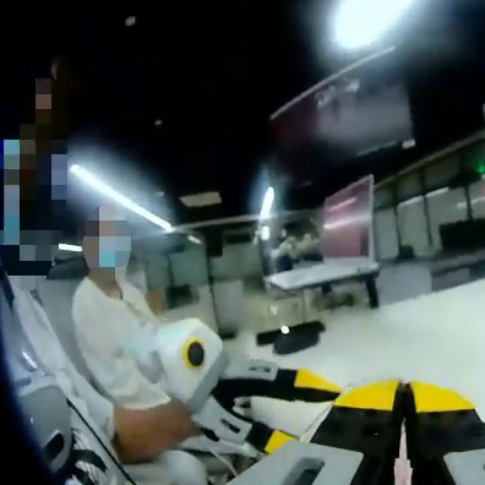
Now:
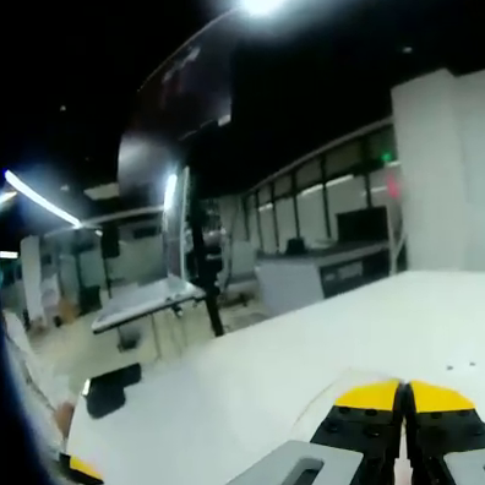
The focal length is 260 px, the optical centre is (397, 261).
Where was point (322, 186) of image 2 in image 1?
[422, 198]
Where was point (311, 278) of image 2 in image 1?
[424, 281]
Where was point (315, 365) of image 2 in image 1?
[482, 313]
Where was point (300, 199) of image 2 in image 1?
[401, 210]
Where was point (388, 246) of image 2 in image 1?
out of view
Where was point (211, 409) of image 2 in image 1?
[415, 337]
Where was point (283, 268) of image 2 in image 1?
[399, 271]
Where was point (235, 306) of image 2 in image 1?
[341, 307]
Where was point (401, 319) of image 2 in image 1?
out of view
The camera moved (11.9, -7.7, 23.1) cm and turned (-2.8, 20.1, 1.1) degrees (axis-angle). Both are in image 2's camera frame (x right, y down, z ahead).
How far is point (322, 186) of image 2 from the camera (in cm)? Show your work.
Match in image 1: (422, 198)
Lens distortion: small
Corrected for the turn = (422, 198) rotated by (2.8, -20.1, -1.1) degrees = (328, 183)
Shift in x = 328 - 322 = 6 px, too small to triangulate
Depth by eye ≈ 410.3 cm
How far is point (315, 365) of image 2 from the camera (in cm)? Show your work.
Match in image 1: (482, 313)
Lens distortion: too large to triangulate
Depth by eye ≈ 37.3 cm
